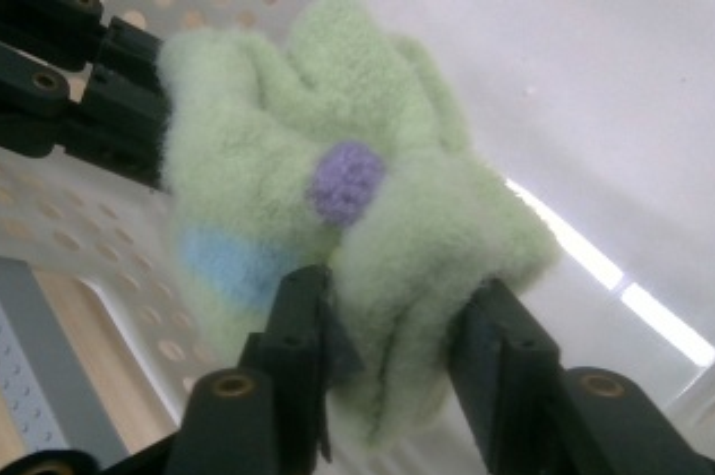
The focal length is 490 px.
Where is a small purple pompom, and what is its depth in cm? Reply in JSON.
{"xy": [349, 173], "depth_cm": 9.0}
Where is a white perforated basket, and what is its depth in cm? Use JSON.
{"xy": [643, 105], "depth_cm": 15.3}
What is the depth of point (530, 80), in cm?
16.8
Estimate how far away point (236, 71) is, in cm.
10.0
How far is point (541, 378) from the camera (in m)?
0.07
